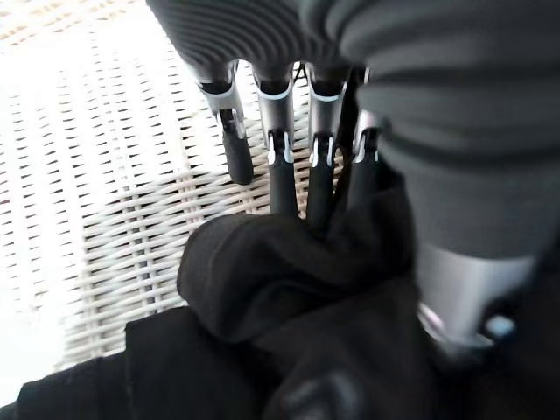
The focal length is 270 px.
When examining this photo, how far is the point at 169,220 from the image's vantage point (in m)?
0.179

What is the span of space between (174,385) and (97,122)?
0.615ft

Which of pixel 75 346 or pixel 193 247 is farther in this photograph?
pixel 75 346

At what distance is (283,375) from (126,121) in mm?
195

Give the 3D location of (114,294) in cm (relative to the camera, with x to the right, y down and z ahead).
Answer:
(-10.9, 4.4, 17.3)

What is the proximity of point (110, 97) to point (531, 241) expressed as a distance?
244 millimetres

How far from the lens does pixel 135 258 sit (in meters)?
0.176

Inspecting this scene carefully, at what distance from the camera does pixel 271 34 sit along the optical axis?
0.074 m

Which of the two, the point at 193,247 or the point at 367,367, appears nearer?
the point at 367,367

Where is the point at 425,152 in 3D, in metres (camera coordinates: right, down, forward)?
(0.029, -0.015, 0.057)

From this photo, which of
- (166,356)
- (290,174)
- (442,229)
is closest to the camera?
(442,229)

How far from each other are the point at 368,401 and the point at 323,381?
0.044 ft

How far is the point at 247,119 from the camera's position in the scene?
0.620 ft

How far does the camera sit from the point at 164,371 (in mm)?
95

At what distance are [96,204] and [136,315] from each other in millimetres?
78

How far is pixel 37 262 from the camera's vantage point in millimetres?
177

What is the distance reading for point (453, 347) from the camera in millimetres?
79

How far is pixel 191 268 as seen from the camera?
11.4 centimetres

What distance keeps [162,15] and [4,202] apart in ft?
0.638

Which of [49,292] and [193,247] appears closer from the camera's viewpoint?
[193,247]

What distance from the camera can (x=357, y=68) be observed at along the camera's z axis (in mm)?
152

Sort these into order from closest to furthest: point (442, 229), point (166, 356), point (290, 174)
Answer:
point (442, 229) → point (166, 356) → point (290, 174)

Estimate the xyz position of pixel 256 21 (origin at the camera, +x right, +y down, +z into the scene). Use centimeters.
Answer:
(-0.8, -5.3, 7.1)
